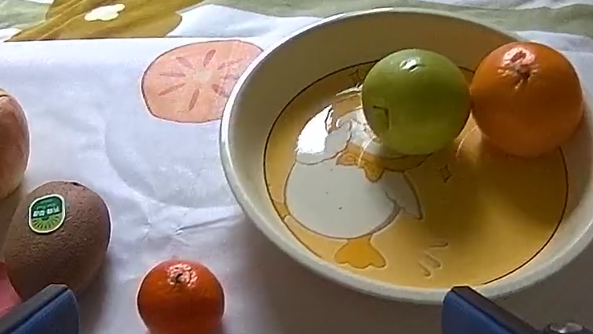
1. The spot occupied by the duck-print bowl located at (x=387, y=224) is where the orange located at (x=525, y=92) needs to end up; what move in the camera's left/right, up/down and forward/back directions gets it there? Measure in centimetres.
6.8 cm to the left, 6.3 cm down, 1.1 cm forward
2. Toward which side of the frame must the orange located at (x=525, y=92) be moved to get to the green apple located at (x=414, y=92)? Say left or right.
left
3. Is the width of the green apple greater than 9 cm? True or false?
false
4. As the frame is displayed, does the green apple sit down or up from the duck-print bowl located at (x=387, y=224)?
up
